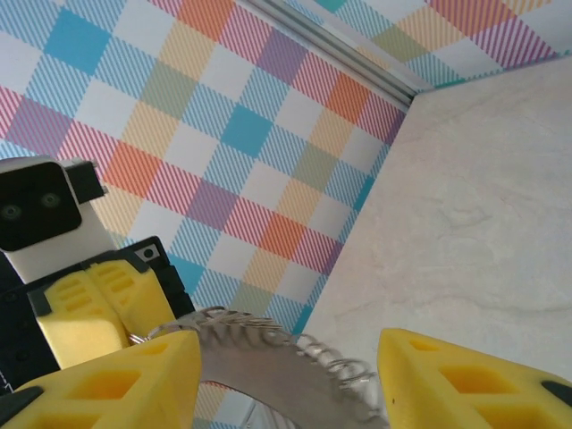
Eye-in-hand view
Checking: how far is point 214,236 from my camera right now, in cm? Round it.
76 centimetres
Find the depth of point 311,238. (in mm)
830 millimetres
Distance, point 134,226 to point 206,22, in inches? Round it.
17 inches
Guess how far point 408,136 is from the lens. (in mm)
731 millimetres
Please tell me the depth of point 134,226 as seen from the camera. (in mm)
717 millimetres
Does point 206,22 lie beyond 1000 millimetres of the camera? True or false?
False
